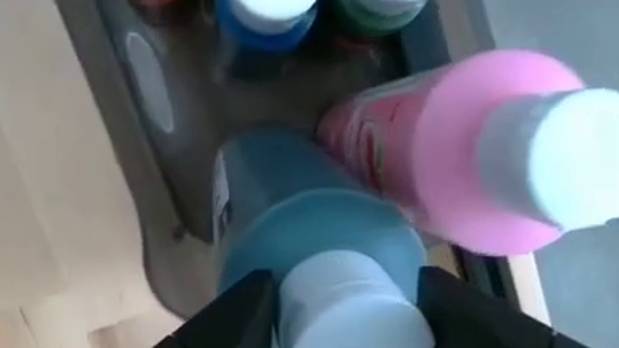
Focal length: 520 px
Measured from the camera, the surface at 598,92 is 10 centimeters away.
Of the surface at 170,302 and the surface at 381,260, the camera is farther from the surface at 170,302.
The estimated distance from the surface at 23,66 to the surface at 357,13 is 15 centimeters.
Along the camera's viewing axis, the surface at 112,47 is 24 centimeters out.
The distance between the lens and the surface at 23,66 is 23 centimeters.
